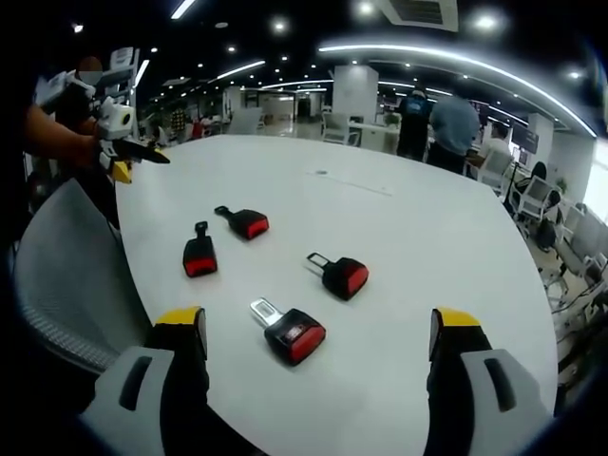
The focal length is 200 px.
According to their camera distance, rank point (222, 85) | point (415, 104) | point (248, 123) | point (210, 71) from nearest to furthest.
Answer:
point (248, 123)
point (415, 104)
point (210, 71)
point (222, 85)

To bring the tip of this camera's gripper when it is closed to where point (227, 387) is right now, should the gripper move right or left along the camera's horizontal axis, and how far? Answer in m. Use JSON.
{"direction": "left", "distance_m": 0.084}

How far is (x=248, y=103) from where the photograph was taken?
220.36 inches

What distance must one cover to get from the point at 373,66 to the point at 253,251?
6379mm

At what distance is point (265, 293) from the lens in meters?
0.247

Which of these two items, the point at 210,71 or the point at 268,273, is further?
the point at 210,71

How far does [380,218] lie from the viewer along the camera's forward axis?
0.428 metres

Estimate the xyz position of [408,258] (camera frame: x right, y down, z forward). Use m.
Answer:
(0.166, 0.056, 0.308)

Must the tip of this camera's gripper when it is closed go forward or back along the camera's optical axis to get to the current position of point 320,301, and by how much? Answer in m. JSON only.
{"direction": "forward", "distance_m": 0.113}

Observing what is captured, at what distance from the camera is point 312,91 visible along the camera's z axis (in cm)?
540.2

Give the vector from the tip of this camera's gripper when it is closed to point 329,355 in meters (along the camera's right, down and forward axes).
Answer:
(0.016, 0.073, 0.050)

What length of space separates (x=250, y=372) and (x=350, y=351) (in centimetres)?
10.6

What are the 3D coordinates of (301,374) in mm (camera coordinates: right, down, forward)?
(-8, 145, 156)

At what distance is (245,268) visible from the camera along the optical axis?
0.934 feet

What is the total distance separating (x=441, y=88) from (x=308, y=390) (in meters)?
6.575

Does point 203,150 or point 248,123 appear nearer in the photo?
point 203,150

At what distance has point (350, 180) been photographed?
630mm

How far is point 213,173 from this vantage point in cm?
70.1

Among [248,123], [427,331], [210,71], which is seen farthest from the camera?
[210,71]

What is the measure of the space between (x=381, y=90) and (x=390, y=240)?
248.77 inches

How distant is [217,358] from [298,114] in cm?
683.1

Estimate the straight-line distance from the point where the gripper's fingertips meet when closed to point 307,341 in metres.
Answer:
0.068

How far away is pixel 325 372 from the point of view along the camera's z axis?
158mm

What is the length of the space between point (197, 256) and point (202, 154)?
106.0 cm

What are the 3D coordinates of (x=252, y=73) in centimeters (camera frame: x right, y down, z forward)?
(-192.9, -509.6, 511.8)

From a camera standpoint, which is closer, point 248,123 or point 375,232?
point 375,232

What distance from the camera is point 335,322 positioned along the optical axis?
21.2 centimetres
